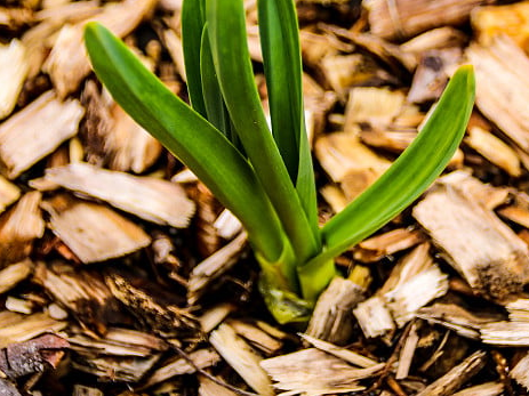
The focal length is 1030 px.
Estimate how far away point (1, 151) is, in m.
0.347
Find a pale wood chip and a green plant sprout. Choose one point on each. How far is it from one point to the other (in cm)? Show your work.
Pale wood chip: at (123, 192), depth ≈ 33.5 cm
Green plant sprout: at (262, 146), depth ≈ 26.0 cm
Offset in the image plane ≈ 5.4 cm
Depth offset = 33.5 - 26.0 = 7.5 cm
Straight-line distance = sqrt(offset in the image plane^2 + depth offset^2) = sqrt(5.4^2 + 7.5^2) = 9.2 cm
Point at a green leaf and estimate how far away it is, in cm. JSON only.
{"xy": [250, 100], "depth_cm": 25.2}
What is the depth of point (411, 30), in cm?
37.4
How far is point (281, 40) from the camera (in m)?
0.275
